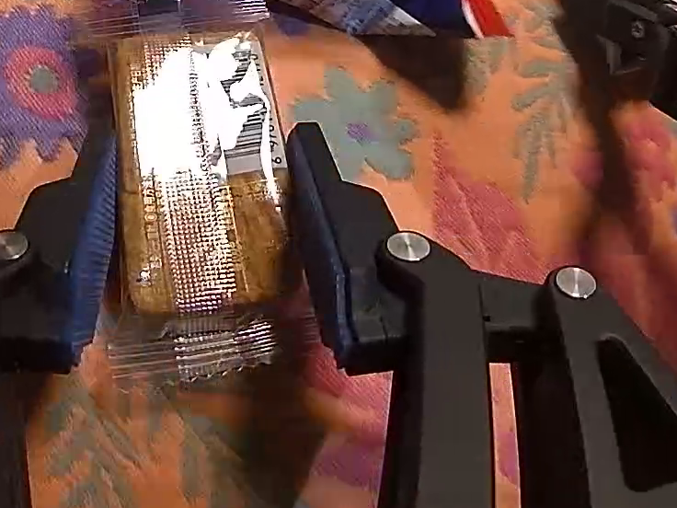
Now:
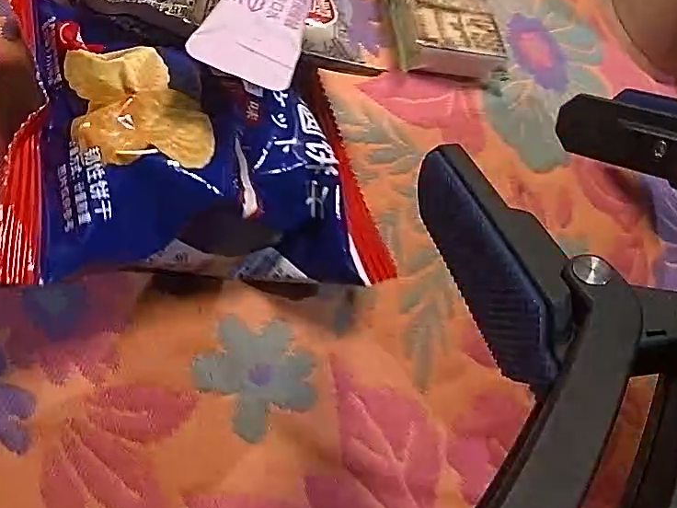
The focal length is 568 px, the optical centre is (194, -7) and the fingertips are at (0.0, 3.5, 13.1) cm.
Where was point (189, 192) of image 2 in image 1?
out of view
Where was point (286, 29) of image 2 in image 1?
out of view
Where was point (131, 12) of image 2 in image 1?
out of view
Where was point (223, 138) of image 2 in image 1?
out of view
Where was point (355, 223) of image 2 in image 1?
out of view
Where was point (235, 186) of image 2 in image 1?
out of view
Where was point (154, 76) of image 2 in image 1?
out of view
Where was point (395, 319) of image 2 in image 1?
[505, 114]
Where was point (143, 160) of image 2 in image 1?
out of view
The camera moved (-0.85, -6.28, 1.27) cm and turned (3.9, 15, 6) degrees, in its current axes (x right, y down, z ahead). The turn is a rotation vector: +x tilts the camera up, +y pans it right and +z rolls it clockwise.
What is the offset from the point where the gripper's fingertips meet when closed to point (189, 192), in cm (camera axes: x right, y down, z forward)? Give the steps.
In image 1: out of view, so can't triangulate
Depth by eye ≈ 12.1 cm
Right of the camera ≈ -0.1 cm
Down from the camera ≈ 4.4 cm
Offset = (right, down, depth) − fingertips = (-0.1, 4.4, 12.1) − (0.0, 3.5, 13.1) = (-0.1, 0.9, -1.0) cm
Between the fingers? yes
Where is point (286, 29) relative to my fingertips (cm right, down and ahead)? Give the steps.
In image 1: out of view, so can't triangulate
Depth by eye ≈ 14.1 cm
Right of the camera = (x − centre x) × depth ÷ focal length = (286 − 194) × 14.1 ÷ 568 = 2.3 cm
Down from the camera = (y − centre y) × depth ÷ focal length = (29 − (-7)) × 14.1 ÷ 568 = 0.9 cm
Offset = (right, down, depth) − fingertips = (2.3, 0.9, 14.1) − (0.0, 3.5, 13.1) = (2.3, -2.6, 1.0) cm
Between the fingers? no
